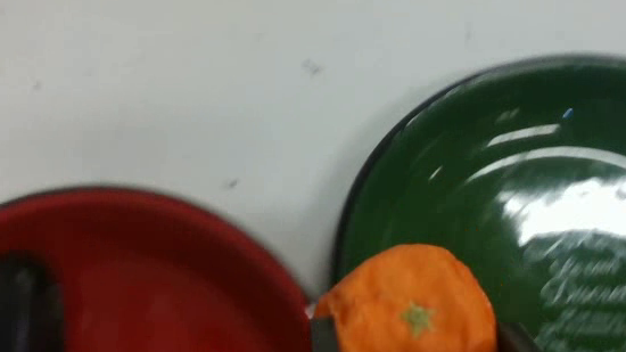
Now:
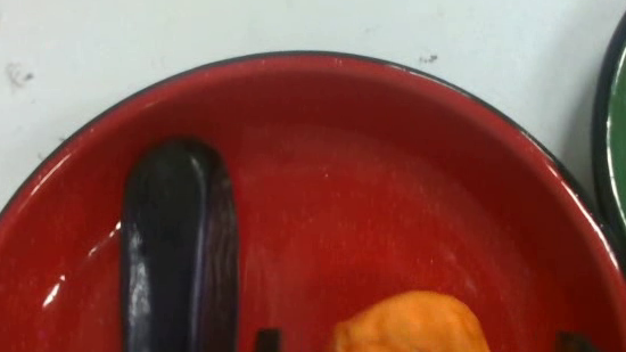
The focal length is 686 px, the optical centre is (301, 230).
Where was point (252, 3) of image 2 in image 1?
[91, 126]
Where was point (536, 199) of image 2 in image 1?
[288, 315]
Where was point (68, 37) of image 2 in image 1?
out of view
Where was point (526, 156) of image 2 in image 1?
[280, 282]
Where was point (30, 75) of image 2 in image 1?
out of view
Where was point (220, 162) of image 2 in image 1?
[45, 275]
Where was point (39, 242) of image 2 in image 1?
out of view
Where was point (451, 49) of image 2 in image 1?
[249, 176]
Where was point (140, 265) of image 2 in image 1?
out of view
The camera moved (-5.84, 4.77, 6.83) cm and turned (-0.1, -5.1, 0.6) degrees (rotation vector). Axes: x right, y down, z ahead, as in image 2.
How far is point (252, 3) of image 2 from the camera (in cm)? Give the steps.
Match in image 1: (91, 126)
Lens distortion: small
With the camera's turn undone = (91, 126) rotated by (0.1, 5.1, -0.6) degrees = (155, 129)
Parallax in y = 129 - 3 = 126 px
Pixels from centre = 129 - 230 = -101 px
Depth = (focal length × move down - pixels from centre × move ahead) / parallax = (686 × 4.77 - (-101) × 6.83) / 126 = (3272.22 - (-689.83)) / 126 = 3962.05 / 126 = 31.4 cm
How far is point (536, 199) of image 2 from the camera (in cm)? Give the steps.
Match in image 1: (288, 315)
Lens distortion: small
With the camera's turn undone = (288, 315) rotated by (0.1, 5.1, -0.6) degrees = (350, 314)
Parallax in x = 350 - 536 = -186 px
Pixels from centre = 350 - 301 = 49 px
Depth = (focal length × move right - pixels from centre × move ahead) / parallax = (686 × (-5.84) - 49 × 6.83) / (-186) = (-4006.24 - 334.67) / (-186) = -4340.91 / (-186) = 23.3 cm
